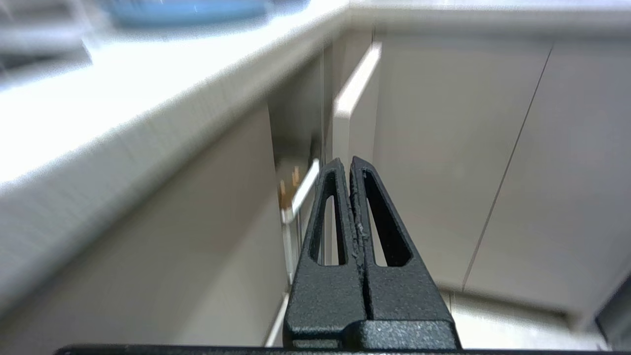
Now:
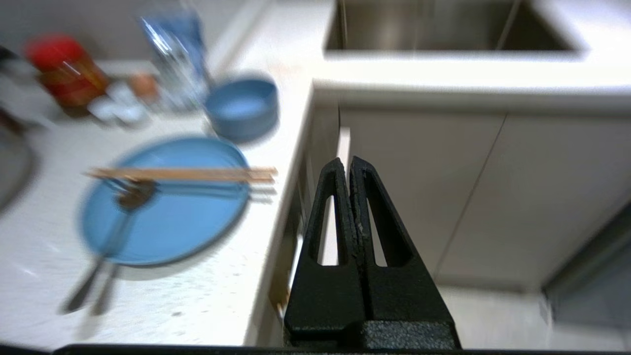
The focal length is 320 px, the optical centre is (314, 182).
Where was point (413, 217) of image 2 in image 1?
[443, 192]
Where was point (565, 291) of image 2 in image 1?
out of view
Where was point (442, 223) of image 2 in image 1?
[475, 204]
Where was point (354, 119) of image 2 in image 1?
[387, 46]
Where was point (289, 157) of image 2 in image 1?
[315, 15]
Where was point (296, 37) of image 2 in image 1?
out of view
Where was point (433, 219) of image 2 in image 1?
[465, 196]
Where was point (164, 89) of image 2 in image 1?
out of view
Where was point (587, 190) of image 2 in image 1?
out of view
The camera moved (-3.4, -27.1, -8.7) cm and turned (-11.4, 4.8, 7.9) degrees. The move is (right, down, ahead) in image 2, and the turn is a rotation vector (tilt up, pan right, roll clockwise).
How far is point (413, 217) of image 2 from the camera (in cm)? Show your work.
Match in image 1: (443, 192)
Lens distortion: small
Corrected for the turn = (443, 192) rotated by (11.4, -4.8, -7.9) degrees = (411, 113)
Parallax in y = 113 - 217 = -104 px
Pixels from centre = 113 - 182 = -69 px
Depth = (focal length · move down - pixels from centre · move ahead) / parallax = (320 · (-27.1) - (-69) · (-8.7)) / (-104) = (-8672 - 600.3) / (-104) = -9272.3 / (-104) = 89.2 cm
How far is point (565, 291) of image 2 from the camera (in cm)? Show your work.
Match in image 1: out of view, so can't triangulate
Estimated depth ≈ 99.8 cm
